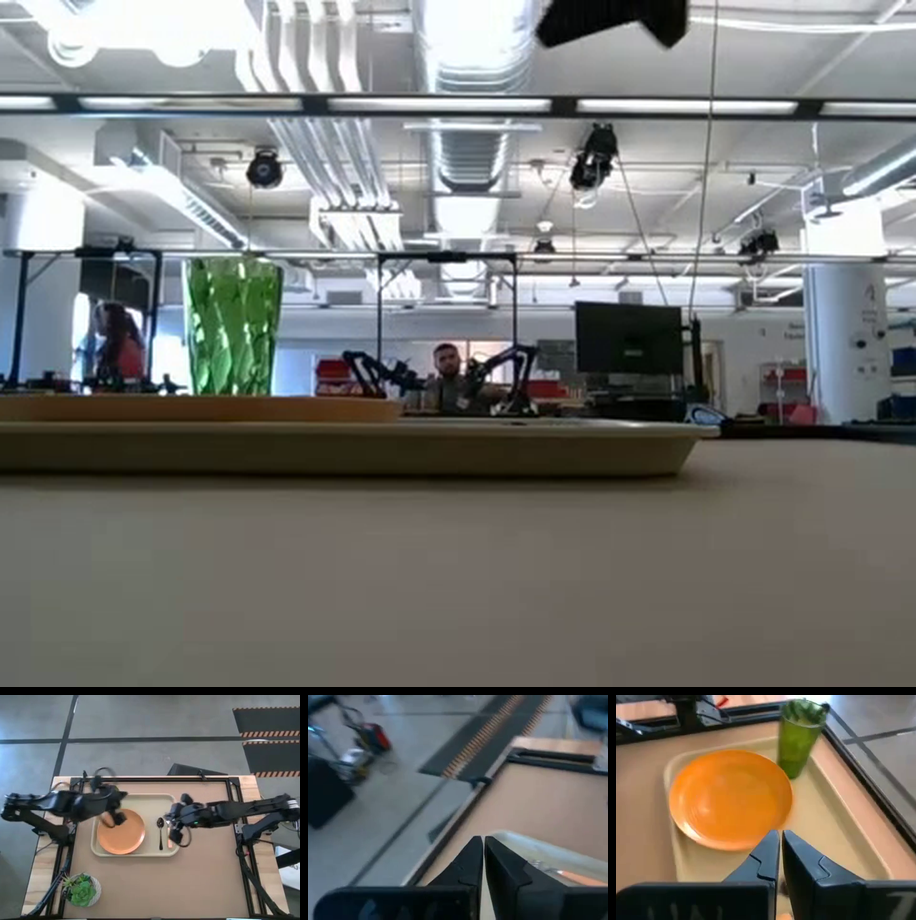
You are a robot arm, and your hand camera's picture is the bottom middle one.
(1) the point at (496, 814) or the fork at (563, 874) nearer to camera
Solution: fork at (563, 874)
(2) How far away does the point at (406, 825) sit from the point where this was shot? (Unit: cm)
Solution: 226.4
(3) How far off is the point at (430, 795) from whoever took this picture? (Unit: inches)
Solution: 99.4
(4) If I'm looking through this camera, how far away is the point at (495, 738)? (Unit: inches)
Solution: 116.9
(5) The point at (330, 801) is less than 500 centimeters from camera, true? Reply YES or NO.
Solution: YES
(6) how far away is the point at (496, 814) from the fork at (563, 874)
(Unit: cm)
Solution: 24.8
